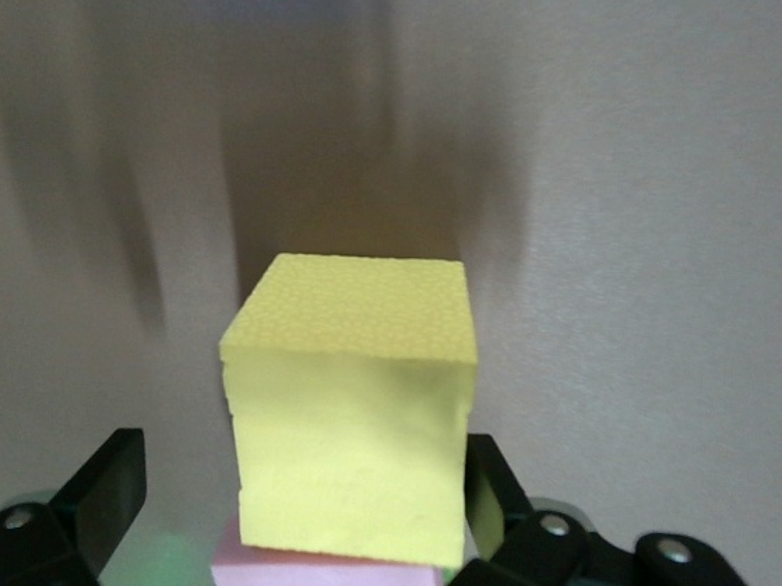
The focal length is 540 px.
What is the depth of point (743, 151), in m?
0.142
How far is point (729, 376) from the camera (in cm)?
16.4
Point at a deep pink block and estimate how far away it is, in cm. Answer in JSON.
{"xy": [240, 565], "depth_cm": 14.1}
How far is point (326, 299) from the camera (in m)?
0.143
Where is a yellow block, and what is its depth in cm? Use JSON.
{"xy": [349, 355], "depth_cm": 11.9}
